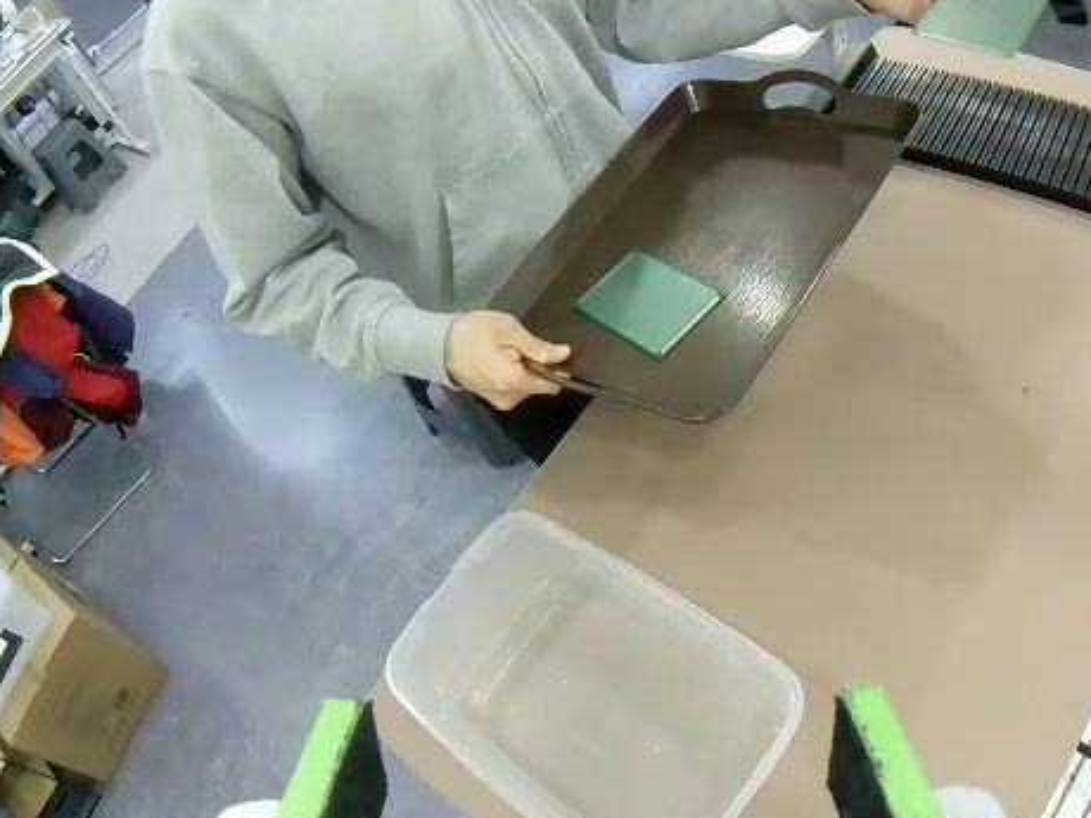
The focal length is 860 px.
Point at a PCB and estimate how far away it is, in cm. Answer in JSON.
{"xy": [653, 302], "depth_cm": 75.9}
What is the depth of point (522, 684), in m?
0.789
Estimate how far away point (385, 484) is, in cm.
213.7
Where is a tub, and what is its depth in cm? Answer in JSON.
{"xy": [594, 698], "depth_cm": 76.1}
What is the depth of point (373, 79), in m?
0.671
